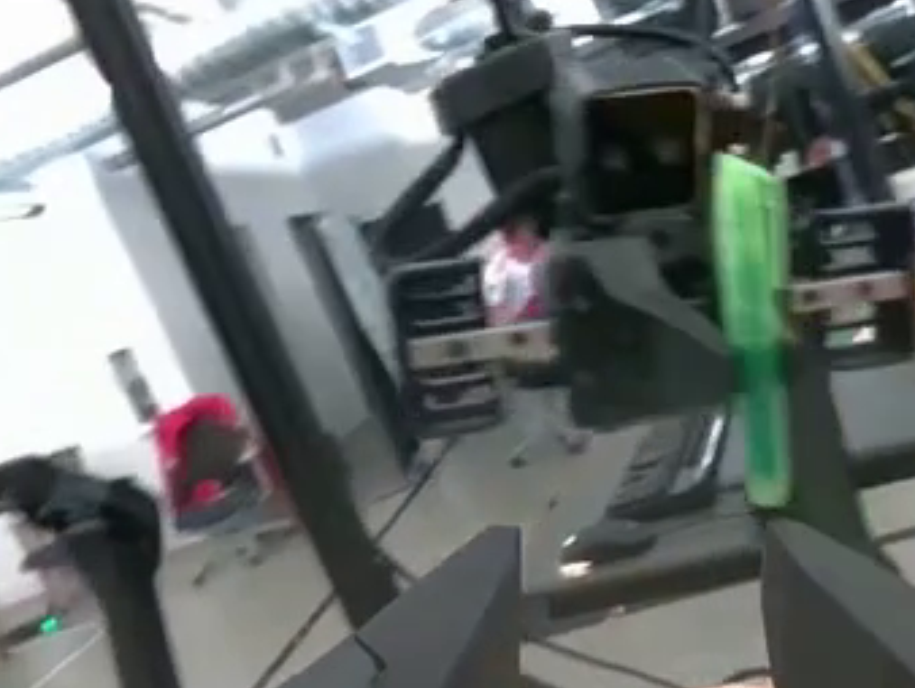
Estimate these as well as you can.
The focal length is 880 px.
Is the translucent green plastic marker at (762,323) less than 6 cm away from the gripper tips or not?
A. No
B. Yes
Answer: A.
